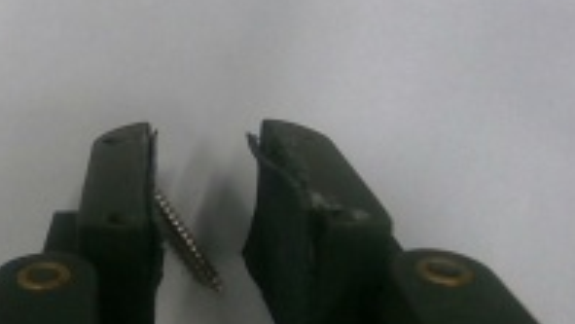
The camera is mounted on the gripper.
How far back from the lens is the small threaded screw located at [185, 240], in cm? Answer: ~10.5 cm
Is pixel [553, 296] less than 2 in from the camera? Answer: Nope
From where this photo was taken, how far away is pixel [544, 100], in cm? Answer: ~12.4 cm
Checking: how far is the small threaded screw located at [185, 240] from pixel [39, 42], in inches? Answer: ~1.9 in
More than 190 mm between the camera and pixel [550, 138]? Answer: Nope
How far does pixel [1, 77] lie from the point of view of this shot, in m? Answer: ~0.112 m
